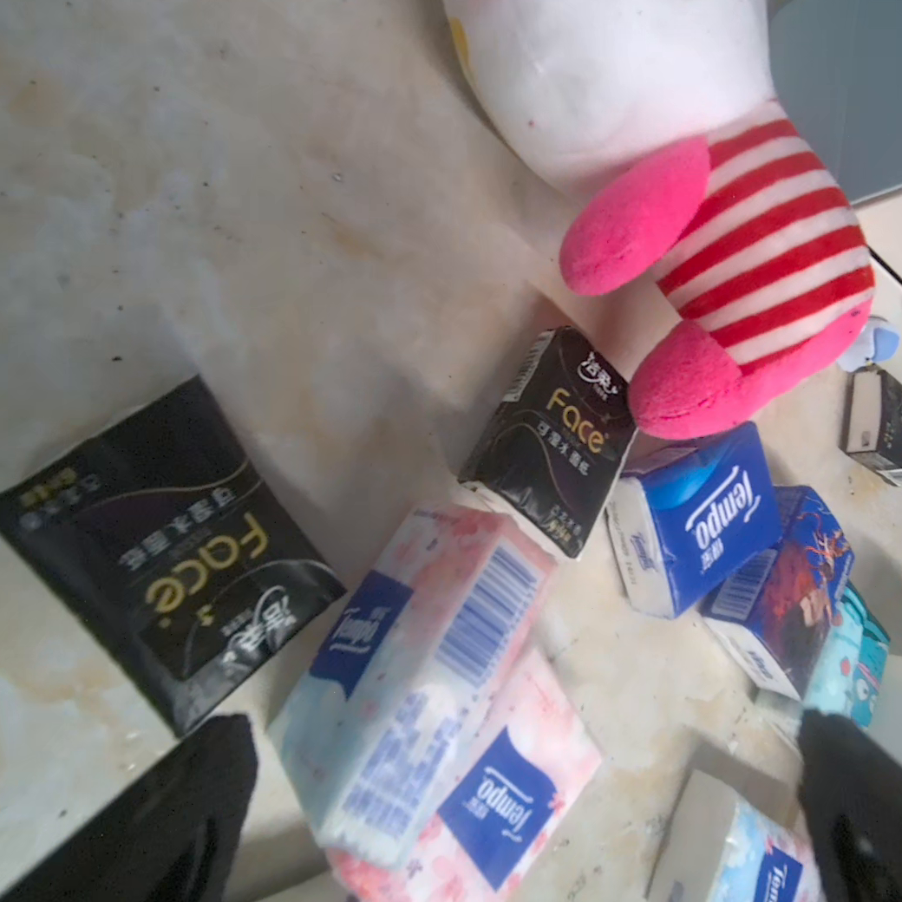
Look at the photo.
> The black packet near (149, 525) wider than 90 millimeters? Answer yes or no.
no
> Should the black packet be slid right or left to be centred horizontally, assuming the camera doesn't move?
right
